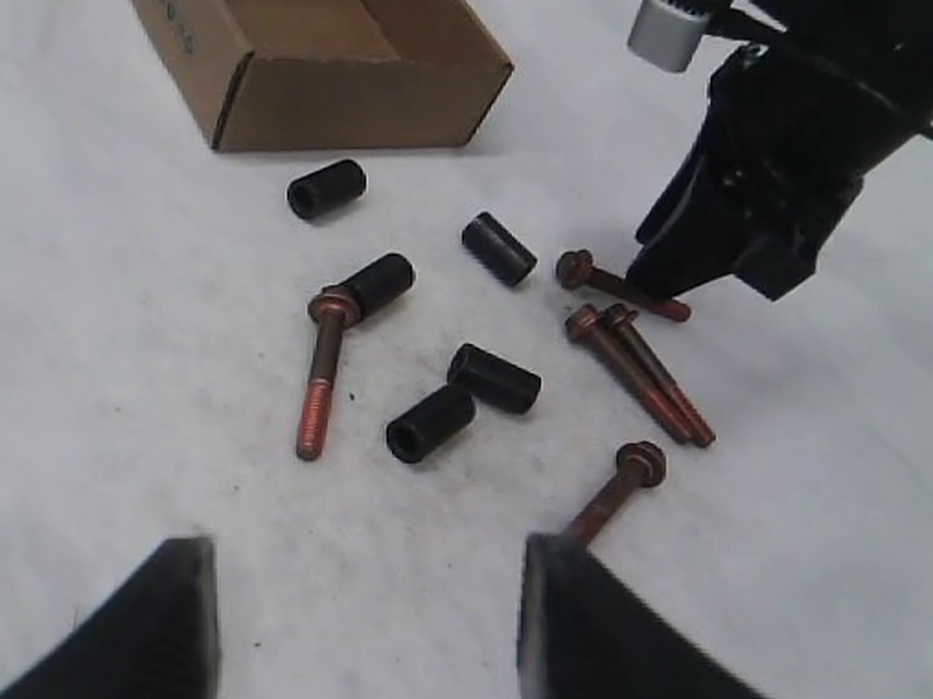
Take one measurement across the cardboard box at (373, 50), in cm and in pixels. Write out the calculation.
Real span ≈ 16.1 cm
Edge pixels: (157, 50), (501, 50)
Span in pixels = 501 − 157 = 344 px
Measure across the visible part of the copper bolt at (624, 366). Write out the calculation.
Real span ≈ 6.8 cm
Edge pixels: (572, 314), (689, 431)
Span in pixels = √((689 − 572)² + (431 − 314)²) = 165 px
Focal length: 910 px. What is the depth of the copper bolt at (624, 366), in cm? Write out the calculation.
Distance from the camera = focal length × real span / span in pixels = 910 × 6.8 / 165 = 37.5 cm
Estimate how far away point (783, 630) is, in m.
0.335
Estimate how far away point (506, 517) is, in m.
0.318
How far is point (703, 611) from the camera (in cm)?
32.6
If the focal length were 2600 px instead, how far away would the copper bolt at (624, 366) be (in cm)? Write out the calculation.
Distance from the camera = focal length × real span / span in pixels = 2600 × 6.8 / 165 = 107.2 cm
